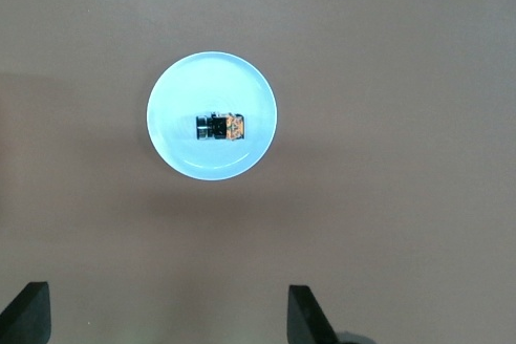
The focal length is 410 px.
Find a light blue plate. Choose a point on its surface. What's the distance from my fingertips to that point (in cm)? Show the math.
Where the fingertips would meet: at (172, 295), depth ≈ 16.4 cm
Light blue plate: at (205, 83), depth ≈ 58.5 cm
Ahead = object depth − fingertip depth = 58.5 − 16.4 = 42.1 cm
Right of the fingertips ≈ 1.8 cm
Down from the fingertips ≈ -15.2 cm
Distance = √(ahead² + right² + down²) = √(42.1² + 1.8² + (-15.2)²) = 44.8 cm
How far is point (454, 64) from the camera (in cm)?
58.1
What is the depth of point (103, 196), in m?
0.627
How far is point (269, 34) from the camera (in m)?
0.573
